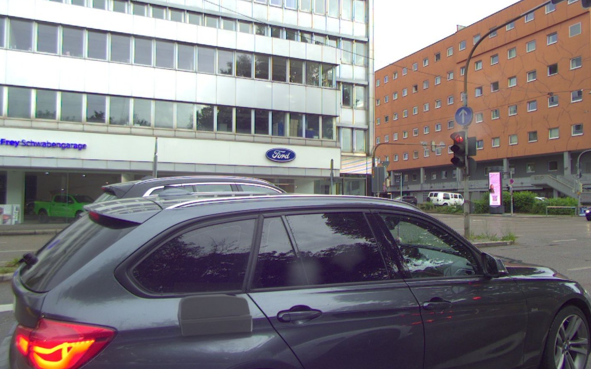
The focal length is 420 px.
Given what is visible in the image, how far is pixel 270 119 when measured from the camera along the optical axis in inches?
1179

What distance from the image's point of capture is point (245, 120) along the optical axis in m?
33.2

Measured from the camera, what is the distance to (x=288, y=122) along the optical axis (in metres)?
27.9

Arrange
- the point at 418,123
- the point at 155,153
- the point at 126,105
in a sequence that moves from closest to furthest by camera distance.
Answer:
the point at 155,153 → the point at 126,105 → the point at 418,123

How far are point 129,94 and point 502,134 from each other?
5458 cm

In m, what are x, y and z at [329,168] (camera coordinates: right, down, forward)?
(2.03, -0.94, 25.27)

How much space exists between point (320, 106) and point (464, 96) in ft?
154

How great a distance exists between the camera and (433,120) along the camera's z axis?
2904 inches

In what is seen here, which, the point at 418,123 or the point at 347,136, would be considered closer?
the point at 347,136

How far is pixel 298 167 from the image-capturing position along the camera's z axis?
2786cm

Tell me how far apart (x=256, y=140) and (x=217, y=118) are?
4538mm

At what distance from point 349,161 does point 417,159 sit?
4702 centimetres

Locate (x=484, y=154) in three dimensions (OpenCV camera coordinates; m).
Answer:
(28.13, -4.35, 64.11)

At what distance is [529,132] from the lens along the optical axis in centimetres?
5808

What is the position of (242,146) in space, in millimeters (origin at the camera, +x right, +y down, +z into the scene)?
(-3373, -2289, 26144)

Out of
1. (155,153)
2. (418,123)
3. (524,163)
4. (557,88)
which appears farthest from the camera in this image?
(418,123)

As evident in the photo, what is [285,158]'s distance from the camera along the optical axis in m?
27.4

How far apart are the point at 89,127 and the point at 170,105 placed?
17.8ft

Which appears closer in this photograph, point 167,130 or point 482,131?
point 167,130

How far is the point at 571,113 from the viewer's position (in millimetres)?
53026

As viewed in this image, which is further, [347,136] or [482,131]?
[482,131]

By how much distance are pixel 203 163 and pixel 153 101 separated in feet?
17.2

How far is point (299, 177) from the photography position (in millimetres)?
31715
